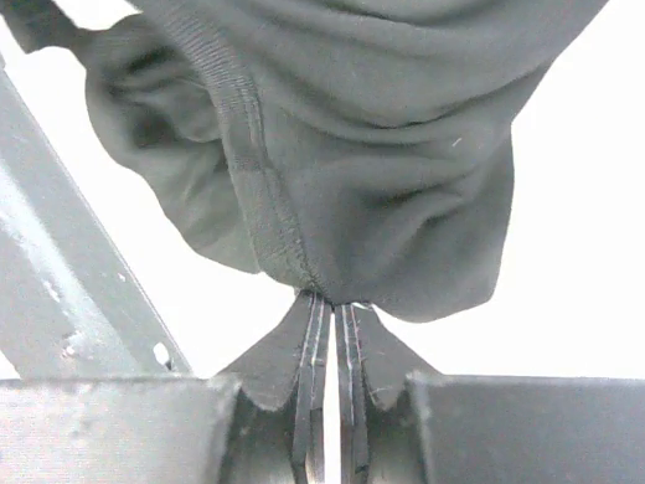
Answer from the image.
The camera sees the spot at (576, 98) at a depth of 24.0 centimeters.
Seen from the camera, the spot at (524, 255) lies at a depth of 27.5 centimeters.
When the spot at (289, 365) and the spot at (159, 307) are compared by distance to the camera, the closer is the spot at (289, 365).
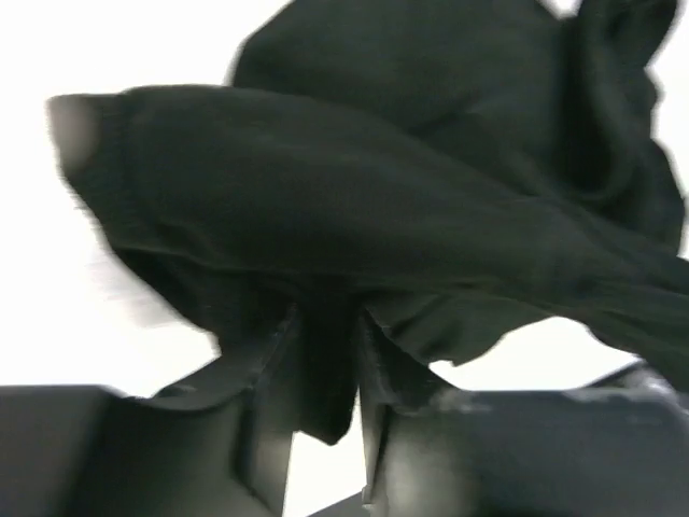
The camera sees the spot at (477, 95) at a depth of 15.6 centimeters.
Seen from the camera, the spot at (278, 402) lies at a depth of 9.3 centimeters.
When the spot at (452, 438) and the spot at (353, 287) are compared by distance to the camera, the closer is the spot at (452, 438).
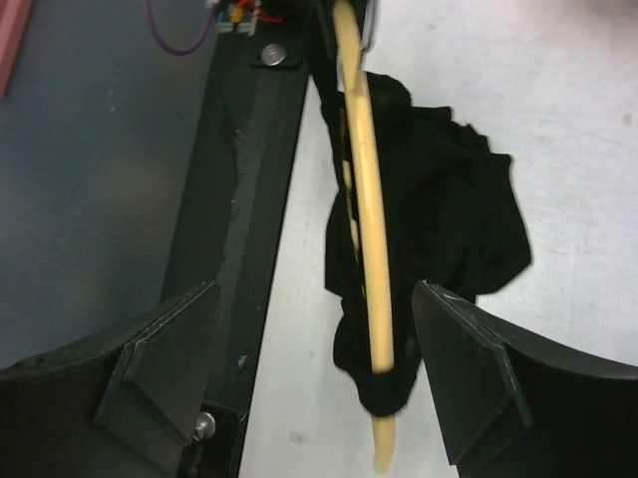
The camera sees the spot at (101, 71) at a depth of 55.5 centimeters.
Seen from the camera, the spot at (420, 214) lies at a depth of 36.2 centimeters.
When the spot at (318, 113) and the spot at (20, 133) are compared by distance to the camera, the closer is the spot at (318, 113).
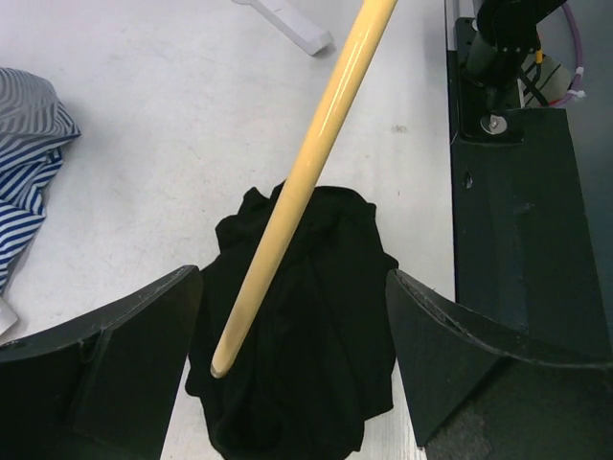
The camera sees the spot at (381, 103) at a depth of 46.3 centimeters.
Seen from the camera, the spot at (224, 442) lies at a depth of 24.9 centimeters.
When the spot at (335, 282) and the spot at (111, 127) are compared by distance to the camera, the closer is the spot at (335, 282).
